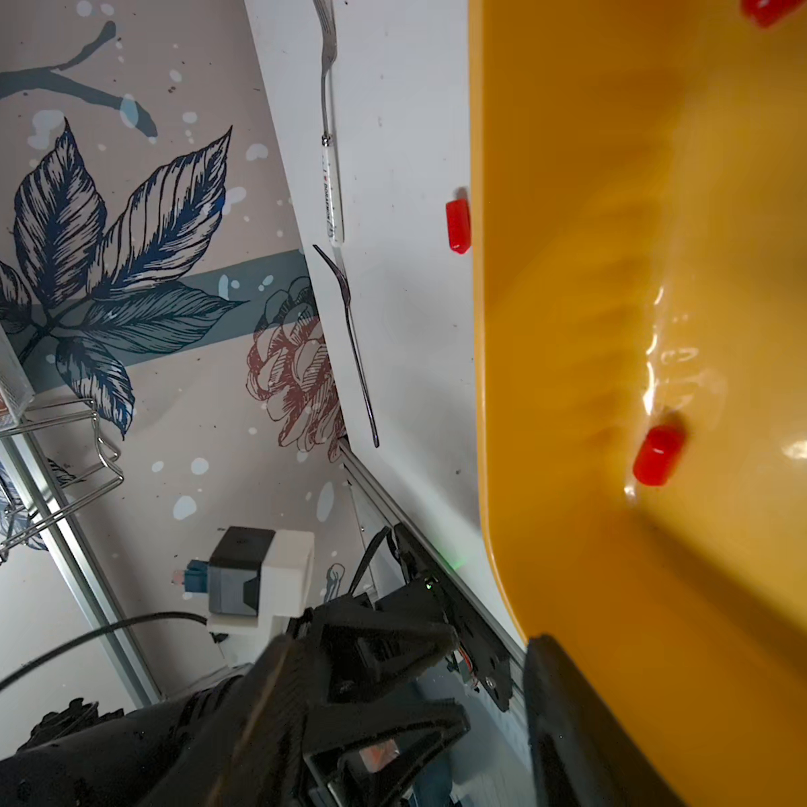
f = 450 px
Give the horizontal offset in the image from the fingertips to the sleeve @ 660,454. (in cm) Right 8.7 centimetres
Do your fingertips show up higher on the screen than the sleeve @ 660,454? No
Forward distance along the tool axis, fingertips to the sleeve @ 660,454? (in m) 0.070 metres
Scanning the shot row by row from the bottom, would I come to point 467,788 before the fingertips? Yes
